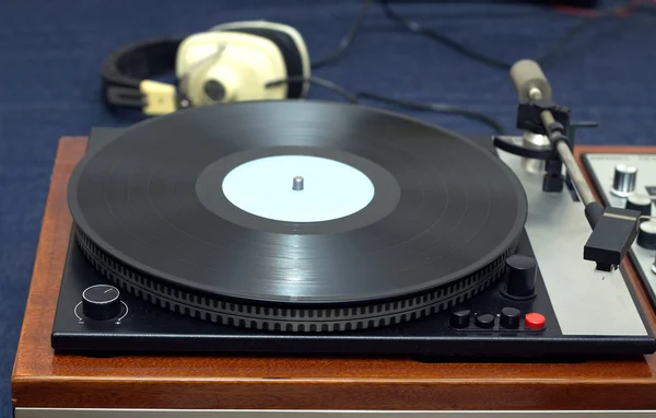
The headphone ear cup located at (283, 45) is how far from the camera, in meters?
I'd estimate 1.47 m.
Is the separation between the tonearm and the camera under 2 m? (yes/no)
yes
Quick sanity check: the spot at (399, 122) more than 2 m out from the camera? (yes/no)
no
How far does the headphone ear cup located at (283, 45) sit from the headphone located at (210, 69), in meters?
Estimated: 0.08 m.
